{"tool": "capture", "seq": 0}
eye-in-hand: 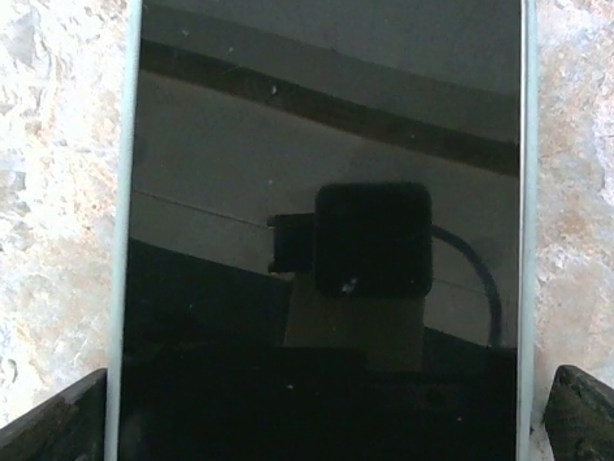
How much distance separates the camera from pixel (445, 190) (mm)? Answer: Maybe 89 mm.
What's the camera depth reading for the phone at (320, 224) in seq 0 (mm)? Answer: I'd estimate 90 mm.
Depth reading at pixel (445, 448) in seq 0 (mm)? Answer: 88 mm.
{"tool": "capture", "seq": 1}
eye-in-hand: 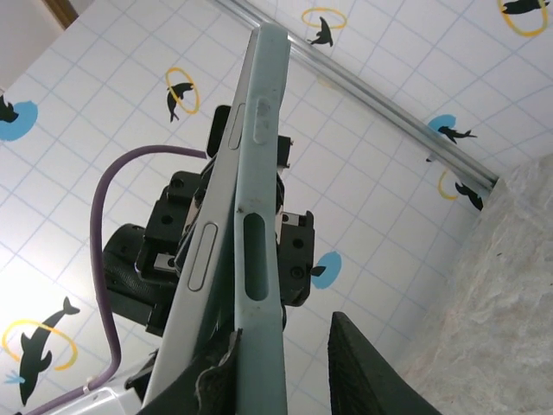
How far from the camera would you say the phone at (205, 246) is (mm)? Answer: The phone at (205, 246) sits about 104 mm away.
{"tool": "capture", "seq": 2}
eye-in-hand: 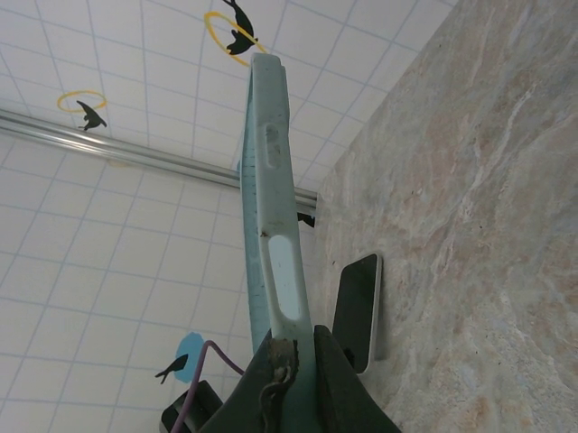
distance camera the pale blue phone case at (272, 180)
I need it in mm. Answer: Maybe 95 mm.
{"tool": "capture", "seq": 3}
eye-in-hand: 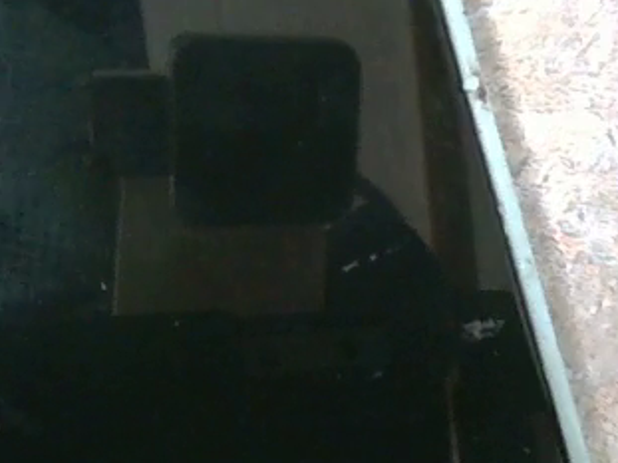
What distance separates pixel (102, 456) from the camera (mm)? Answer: About 98 mm.
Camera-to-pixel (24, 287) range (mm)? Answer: Looks like 94 mm.
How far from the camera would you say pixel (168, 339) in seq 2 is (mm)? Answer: It's roughly 629 mm from the lens.
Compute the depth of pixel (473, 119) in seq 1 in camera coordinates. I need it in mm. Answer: Roughly 657 mm.
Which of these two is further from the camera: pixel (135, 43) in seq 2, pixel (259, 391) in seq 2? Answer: Pixel (135, 43) in seq 2 is the farther one.
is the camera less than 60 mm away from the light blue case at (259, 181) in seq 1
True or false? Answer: False.
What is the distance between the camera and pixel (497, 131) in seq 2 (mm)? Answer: Roughly 299 mm from the viewpoint.
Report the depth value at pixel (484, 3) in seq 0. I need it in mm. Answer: It's roughly 89 mm from the lens.
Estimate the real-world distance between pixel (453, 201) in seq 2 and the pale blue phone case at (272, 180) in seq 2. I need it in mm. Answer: Best guess: 284 mm.
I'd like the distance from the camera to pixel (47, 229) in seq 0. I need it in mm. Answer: The depth is 105 mm.
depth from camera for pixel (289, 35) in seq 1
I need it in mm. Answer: That's 744 mm.
